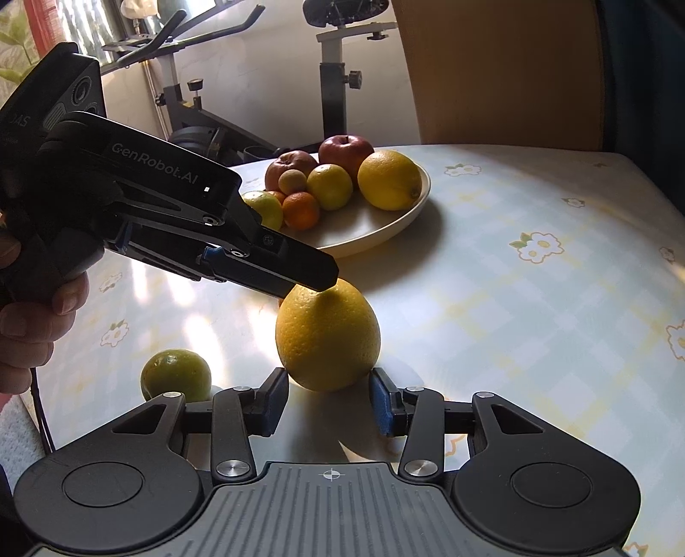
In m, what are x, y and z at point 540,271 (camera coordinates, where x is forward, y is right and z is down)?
(0.197, 0.156, -0.021)

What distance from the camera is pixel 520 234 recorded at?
0.754 ft

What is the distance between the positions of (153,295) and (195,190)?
0.880 feet

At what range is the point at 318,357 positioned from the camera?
0.427ft

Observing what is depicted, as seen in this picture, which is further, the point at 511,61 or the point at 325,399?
the point at 511,61

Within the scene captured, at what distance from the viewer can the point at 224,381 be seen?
0.209m

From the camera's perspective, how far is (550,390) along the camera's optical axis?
0.138 m

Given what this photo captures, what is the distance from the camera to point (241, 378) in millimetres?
207

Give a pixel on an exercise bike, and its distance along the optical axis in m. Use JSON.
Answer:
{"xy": [206, 128], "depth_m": 0.911}

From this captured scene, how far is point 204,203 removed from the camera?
0.323 ft

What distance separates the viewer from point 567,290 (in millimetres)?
178

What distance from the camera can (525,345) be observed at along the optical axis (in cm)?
16.3

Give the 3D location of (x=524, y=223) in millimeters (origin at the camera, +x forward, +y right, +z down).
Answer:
(239, 173, -68)

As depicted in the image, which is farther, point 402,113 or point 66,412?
point 402,113

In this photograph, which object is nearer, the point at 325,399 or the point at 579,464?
the point at 579,464

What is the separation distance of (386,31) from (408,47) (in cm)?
37.1

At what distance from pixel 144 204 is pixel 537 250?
0.843ft

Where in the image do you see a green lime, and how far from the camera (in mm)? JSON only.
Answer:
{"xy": [176, 373], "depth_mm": 175}
